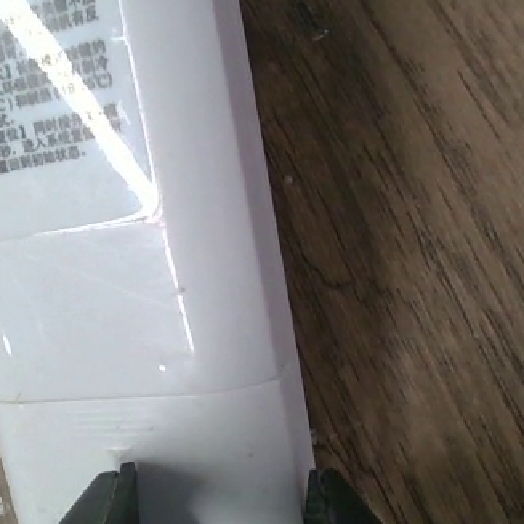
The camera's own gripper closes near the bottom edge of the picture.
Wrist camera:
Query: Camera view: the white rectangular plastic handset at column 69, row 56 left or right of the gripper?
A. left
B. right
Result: A.
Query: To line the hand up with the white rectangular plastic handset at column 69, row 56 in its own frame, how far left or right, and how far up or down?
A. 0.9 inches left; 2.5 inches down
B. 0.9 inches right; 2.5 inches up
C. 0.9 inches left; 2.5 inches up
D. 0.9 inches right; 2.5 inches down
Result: C.
